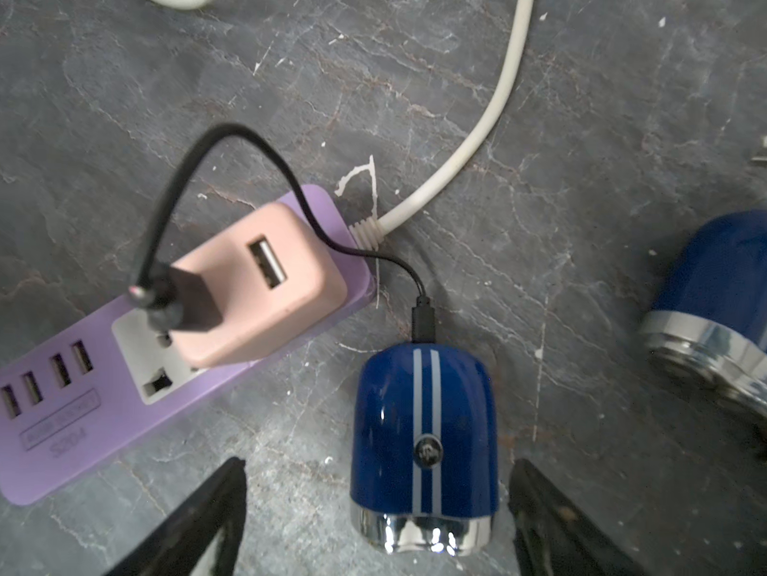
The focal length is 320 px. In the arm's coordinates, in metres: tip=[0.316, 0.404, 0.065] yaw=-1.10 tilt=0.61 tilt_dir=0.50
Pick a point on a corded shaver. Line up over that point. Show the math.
Corded shaver: at (424, 439)
Where the gripper would land: (385, 450)
Error right in the picture ≈ 0.014 m
Error up in the picture ≈ 0.003 m
Picture right, in the arm's axes = (cos(yaw), sin(yaw)) = (cos(-1.10), sin(-1.10)) = (0.454, -0.891)
Picture up, in the arm's axes = (-sin(yaw), cos(yaw)) = (0.891, 0.454)
Move = error right × picture right + error up × picture up = 0.014 × (0.454, -0.891) + 0.003 × (0.891, 0.454) = (0.009, -0.011) m
Goal = tip + move = (0.316, 0.404) + (0.009, -0.011) = (0.325, 0.393) m
Distance to move = √(0.009² + (-0.011)²) = 0.014 m
Lined up before moving (within 0.02 m)? 0.014 < 0.02, so yes
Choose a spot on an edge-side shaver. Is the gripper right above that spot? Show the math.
Edge-side shaver: at (745, 318)
Where the gripper would land: (385, 450)
Error right in the picture ≈ 0.126 m
Error up in the picture ≈ 0.043 m
Picture right, in the arm's axes = (cos(yaw), sin(yaw)) = (cos(-1.10), sin(-1.10)) = (0.454, -0.891)
Picture up, in the arm's axes = (-sin(yaw), cos(yaw)) = (0.891, 0.454)
Move = error right × picture right + error up × picture up = 0.126 × (0.454, -0.891) + 0.043 × (0.891, 0.454) = (0.096, -0.093) m
Goal = tip + move = (0.316, 0.404) + (0.096, -0.093) = (0.412, 0.311) m
Distance to move = √(0.096² + (-0.093)²) = 0.134 m
Lined up (within 0.02 m)? 0.134 ≥ 0.02, so no
